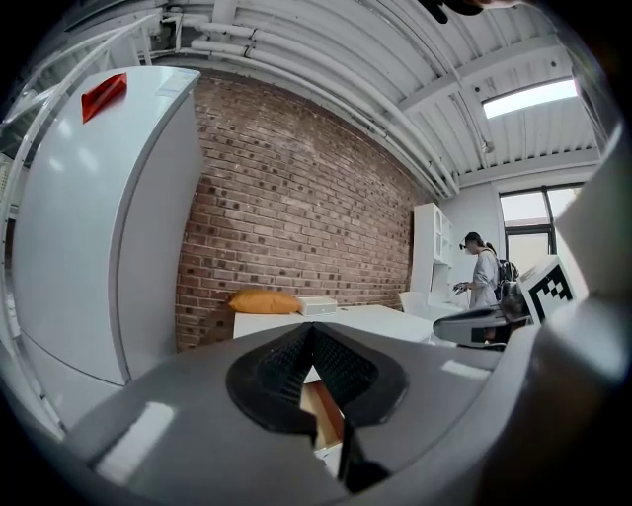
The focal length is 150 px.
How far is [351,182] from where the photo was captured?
1.25m

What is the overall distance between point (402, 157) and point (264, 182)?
6.345 feet

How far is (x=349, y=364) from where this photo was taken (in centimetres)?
6.4

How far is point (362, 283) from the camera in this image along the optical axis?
1.30 meters

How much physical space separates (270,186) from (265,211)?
0.591 feet

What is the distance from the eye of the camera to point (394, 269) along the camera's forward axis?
1.55m

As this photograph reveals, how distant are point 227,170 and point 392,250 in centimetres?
165.8

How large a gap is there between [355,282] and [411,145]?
1.75 metres

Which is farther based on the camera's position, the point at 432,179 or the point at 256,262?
the point at 432,179

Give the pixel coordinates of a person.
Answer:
[484, 272]

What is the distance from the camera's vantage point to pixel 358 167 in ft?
4.33

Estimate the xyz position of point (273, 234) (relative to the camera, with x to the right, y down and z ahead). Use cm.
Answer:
(-25.7, -10.5, 91.8)

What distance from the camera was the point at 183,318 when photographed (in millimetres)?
646

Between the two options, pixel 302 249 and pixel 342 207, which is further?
pixel 342 207

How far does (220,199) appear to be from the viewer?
76.7 centimetres

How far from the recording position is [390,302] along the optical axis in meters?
1.52

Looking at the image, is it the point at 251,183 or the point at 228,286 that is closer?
the point at 228,286

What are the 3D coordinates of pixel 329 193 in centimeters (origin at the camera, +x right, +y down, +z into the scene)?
(12.2, -46.2, 113.4)
